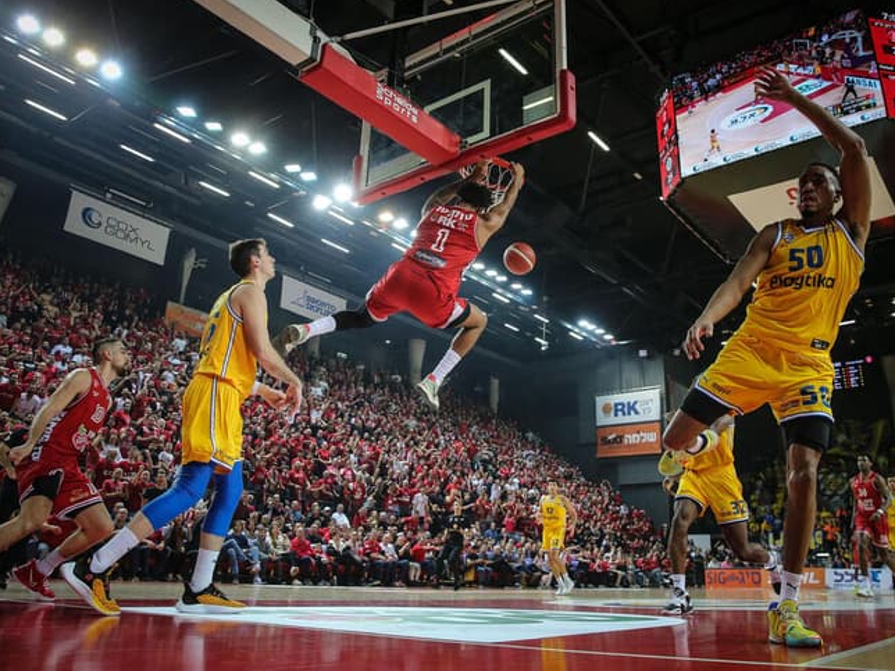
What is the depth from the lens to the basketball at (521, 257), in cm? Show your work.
Edge pixels: (520, 241), (520, 276)
Actual size across the line of sight ~ 29.4 cm
Size in the image = 276 - 241 = 35 px
Focal length ~ 650 px
Distance = focal length * actual size / size in the image = 650 * 29.4 / 35 = 546.0 cm
